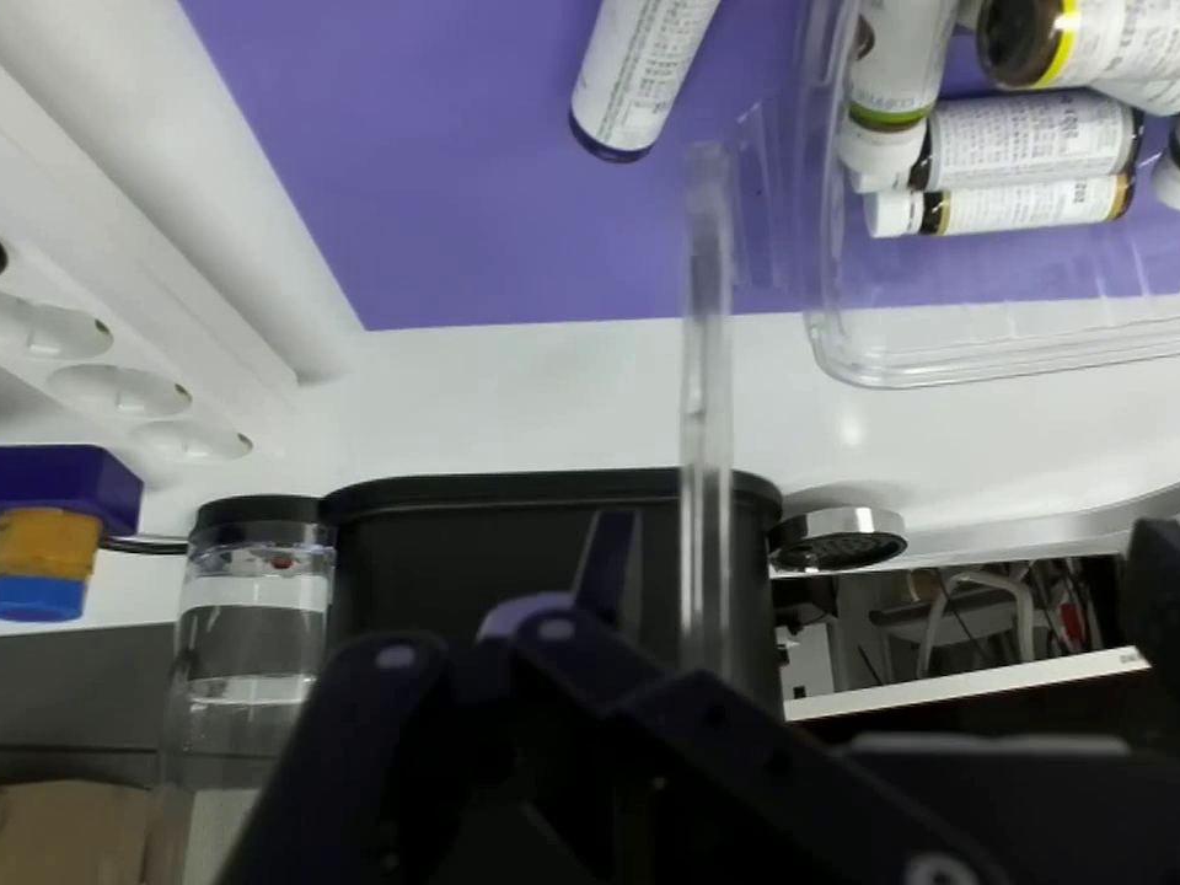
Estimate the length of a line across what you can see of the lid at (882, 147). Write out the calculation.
Real span ≈ 2.0 cm
Endpoints: (838, 147), (919, 148)
Apparent span = √((919 − 838)² + (148 − 147)²) = 81 px
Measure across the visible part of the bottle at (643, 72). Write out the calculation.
Real span ≈ 2.3 cm
Endpoints: (588, 47), (678, 88)
Apparent span = √((678 − 588)² + (88 − 47)²) = 99 px
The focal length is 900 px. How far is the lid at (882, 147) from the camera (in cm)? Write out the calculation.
Depth = focal length × real span ÷ apparent span = 900 × 2.0 ÷ 81 = 22.2 cm
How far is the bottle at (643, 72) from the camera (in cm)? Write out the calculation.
Depth = focal length × real span ÷ apparent span = 900 × 2.3 ÷ 99 = 20.9 cm
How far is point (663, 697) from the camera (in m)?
0.095
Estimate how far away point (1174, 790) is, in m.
0.092
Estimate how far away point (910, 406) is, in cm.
46.0
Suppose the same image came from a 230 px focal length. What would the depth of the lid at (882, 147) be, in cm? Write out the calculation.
Depth = focal length × real span ÷ apparent span = 230 × 2.0 ÷ 81 = 5.7 cm
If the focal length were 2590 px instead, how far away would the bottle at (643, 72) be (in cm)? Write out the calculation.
Depth = focal length × real span ÷ apparent span = 2590 × 2.3 ÷ 99 = 60.2 cm
